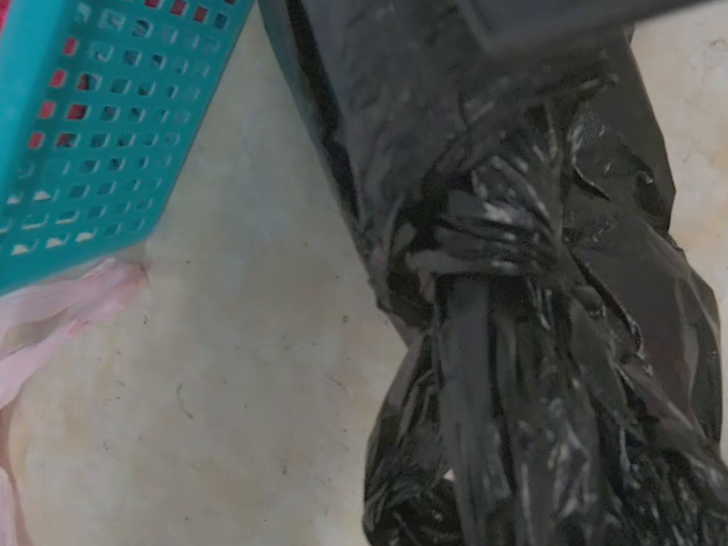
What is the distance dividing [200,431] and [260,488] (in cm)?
4.0

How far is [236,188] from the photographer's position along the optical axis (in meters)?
0.276

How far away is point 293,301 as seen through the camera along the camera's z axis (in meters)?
0.269

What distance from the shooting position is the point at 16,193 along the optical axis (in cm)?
21.4

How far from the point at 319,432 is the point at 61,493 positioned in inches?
6.47

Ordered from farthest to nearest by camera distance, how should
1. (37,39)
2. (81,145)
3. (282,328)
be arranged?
(282,328) → (81,145) → (37,39)

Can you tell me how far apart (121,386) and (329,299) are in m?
0.128

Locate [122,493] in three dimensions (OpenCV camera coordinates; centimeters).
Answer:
(-11.7, 10.7, 33.2)

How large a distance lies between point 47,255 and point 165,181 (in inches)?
2.28

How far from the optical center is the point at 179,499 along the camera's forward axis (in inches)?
12.39

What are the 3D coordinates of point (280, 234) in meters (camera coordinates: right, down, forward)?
(-0.032, -0.016, 0.268)

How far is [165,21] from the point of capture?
225 mm

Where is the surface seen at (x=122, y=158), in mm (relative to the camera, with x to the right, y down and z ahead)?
(-87, -41, 250)

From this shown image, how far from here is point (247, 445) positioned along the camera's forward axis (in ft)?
0.955

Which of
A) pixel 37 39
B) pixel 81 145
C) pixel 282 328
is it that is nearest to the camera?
pixel 37 39

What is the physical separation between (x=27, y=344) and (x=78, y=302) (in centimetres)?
4.5

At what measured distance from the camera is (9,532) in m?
0.368

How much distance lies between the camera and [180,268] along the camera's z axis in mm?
297

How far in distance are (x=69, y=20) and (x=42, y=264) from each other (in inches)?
3.76

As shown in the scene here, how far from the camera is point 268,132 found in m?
0.265

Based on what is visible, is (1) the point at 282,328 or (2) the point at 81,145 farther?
(1) the point at 282,328
